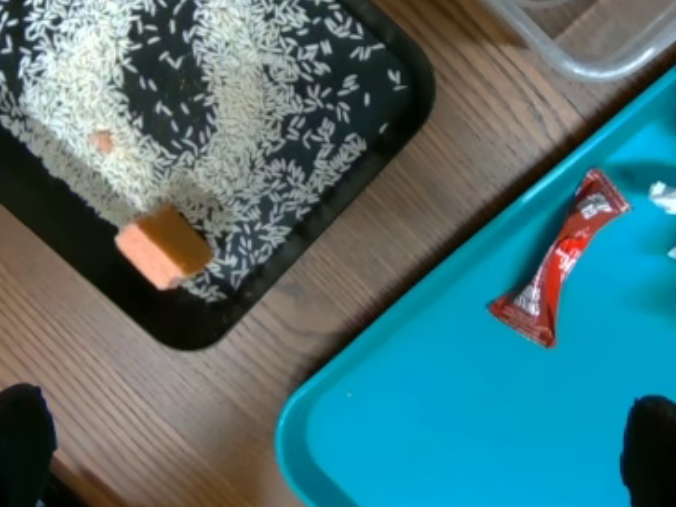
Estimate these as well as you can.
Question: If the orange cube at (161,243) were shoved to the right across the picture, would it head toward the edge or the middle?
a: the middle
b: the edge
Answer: a: the middle

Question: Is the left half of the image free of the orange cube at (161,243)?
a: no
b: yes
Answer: a: no

